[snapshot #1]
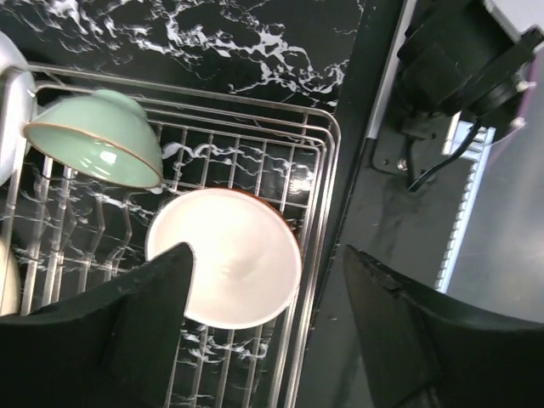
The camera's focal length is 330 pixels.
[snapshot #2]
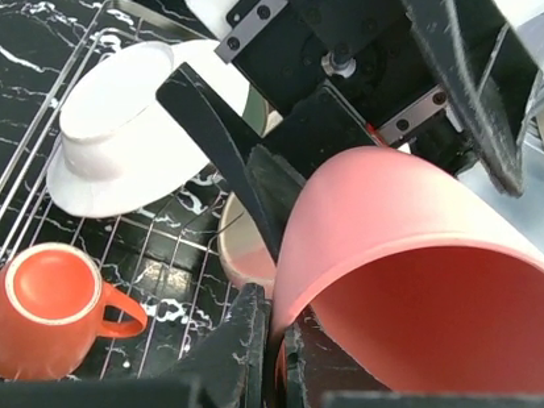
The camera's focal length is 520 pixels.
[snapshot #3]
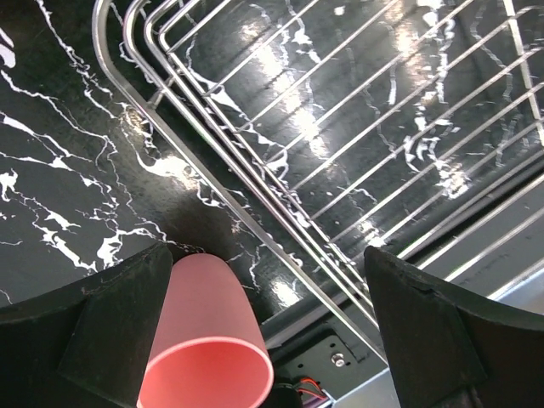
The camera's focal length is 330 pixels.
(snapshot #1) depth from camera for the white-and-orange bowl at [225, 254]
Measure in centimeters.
I'd say 28.2cm.
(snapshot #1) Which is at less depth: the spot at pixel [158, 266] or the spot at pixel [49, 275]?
Pretty sure it's the spot at pixel [158, 266].
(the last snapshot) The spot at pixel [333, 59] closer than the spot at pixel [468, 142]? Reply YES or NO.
YES.
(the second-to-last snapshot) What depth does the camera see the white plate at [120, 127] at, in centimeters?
It's roughly 40.2cm from the lens.
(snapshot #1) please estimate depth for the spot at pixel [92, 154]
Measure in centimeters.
Roughly 32.2cm.
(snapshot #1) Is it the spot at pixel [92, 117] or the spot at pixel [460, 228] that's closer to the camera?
The spot at pixel [92, 117], by the look of it.
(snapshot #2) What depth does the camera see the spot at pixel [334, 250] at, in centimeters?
Around 11.7cm.
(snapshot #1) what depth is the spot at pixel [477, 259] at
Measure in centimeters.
I'd say 35.7cm.
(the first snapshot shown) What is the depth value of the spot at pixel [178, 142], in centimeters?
The depth is 38.9cm.
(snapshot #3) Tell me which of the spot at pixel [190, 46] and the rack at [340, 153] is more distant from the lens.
The rack at [340, 153] is further.
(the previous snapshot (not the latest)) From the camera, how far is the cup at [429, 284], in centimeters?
The depth is 18.0cm.
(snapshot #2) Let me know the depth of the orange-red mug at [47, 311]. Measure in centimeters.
31.7cm or so.
